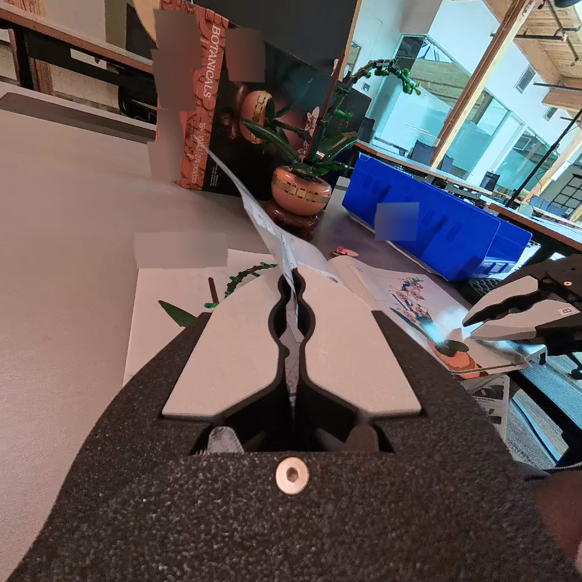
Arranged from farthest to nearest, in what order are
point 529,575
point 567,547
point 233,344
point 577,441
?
point 577,441, point 567,547, point 233,344, point 529,575

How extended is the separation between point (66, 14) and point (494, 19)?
6.198m

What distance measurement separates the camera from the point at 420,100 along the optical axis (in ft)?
16.012

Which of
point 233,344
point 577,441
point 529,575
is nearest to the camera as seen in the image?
point 529,575

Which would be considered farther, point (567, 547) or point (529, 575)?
point (567, 547)

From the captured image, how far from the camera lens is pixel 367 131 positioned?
3.173 meters

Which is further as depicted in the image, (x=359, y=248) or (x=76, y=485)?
(x=359, y=248)

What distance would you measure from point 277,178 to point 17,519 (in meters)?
0.334

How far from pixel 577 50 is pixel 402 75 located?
270.28 inches

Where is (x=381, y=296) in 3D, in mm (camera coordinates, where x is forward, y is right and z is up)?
(304, 101, -5)

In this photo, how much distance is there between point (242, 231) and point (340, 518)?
0.311 metres

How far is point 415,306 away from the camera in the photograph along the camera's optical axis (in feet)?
1.058

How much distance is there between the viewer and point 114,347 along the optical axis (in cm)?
15.4

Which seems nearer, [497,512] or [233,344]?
[497,512]

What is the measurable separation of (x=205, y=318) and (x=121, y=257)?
0.166m

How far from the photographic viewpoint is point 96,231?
232mm

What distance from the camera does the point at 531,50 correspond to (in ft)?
14.830

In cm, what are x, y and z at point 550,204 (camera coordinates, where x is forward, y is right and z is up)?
(468.7, 451.4, 150.7)

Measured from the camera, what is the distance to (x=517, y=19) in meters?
3.377

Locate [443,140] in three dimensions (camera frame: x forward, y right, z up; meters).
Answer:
(4.130, 2.345, 2.311)

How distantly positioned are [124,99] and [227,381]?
2417 mm

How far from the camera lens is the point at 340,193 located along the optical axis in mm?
715

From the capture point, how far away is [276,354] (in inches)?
3.14
